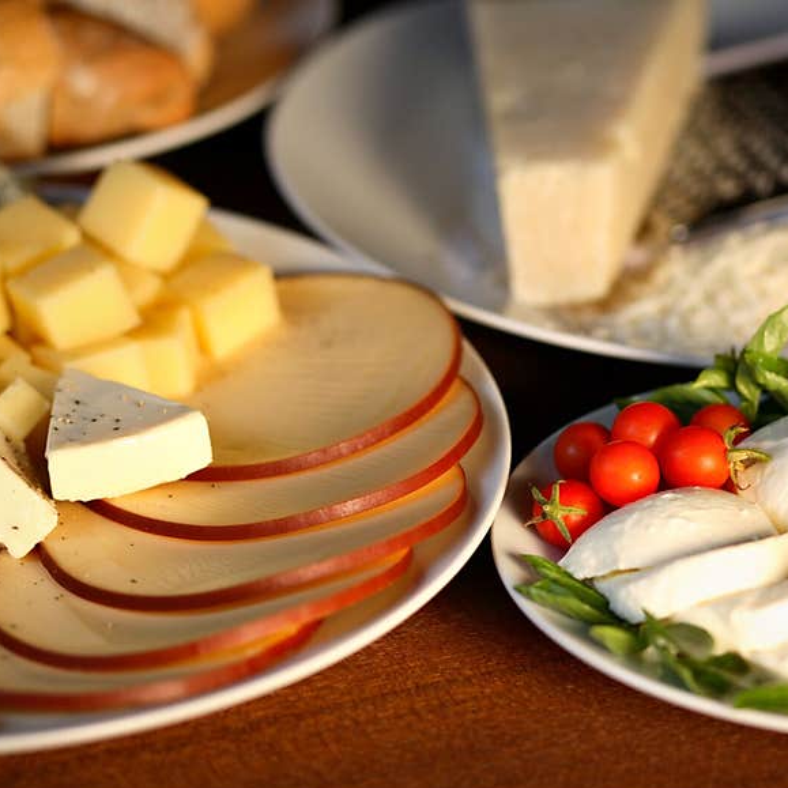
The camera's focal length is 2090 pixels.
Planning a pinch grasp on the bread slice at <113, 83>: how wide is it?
around 0.061 m
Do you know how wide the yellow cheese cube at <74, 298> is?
around 0.035 m
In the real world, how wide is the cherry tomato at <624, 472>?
around 0.022 m
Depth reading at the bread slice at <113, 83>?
around 0.927 m
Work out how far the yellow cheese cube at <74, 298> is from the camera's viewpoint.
around 0.703 m
